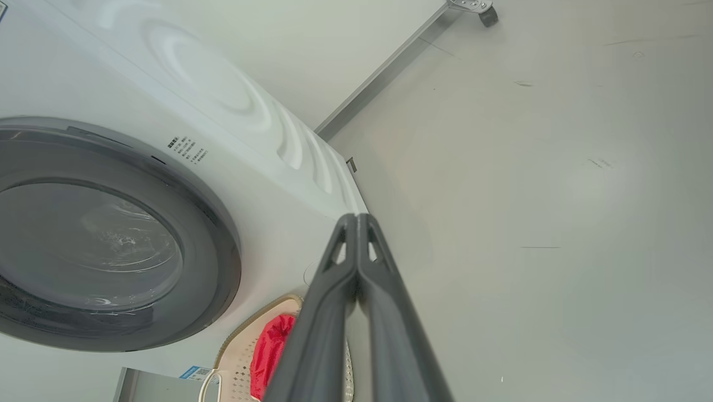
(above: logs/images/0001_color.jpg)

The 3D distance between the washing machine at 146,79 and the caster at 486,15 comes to 745 millimetres.
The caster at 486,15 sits 767 millimetres from the camera.
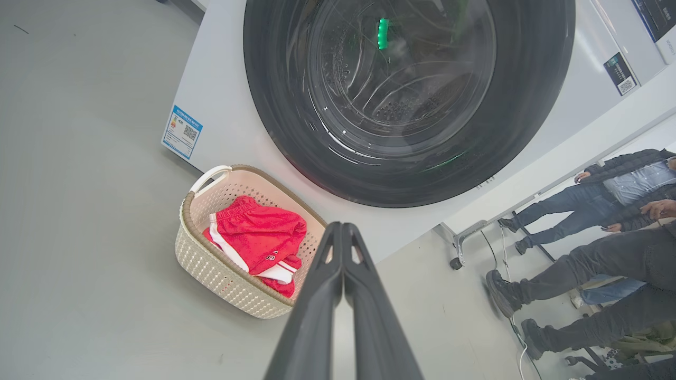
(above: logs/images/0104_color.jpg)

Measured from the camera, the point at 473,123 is 390 millimetres away.
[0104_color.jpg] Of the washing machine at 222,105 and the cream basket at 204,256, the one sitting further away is the washing machine.
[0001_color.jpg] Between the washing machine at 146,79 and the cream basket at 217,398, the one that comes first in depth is the washing machine.
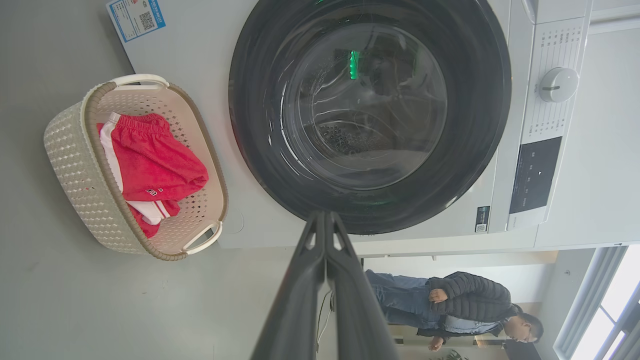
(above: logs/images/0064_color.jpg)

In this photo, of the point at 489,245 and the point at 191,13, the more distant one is the point at 489,245.
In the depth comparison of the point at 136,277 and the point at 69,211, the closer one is the point at 69,211.
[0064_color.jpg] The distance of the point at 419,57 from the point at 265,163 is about 303 millimetres.
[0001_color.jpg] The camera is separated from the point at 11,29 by 285 millimetres.
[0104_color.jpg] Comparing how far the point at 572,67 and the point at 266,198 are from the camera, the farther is the point at 266,198.
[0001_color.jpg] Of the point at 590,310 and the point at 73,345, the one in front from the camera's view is the point at 590,310.
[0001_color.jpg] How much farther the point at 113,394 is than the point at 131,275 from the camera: 482 millimetres.
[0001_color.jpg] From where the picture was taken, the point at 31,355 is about 894 millimetres away.
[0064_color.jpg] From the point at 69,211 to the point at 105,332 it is 198 millimetres.
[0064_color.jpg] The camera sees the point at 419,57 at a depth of 368 millimetres.
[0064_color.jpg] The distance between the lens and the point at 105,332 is 367 millimetres.
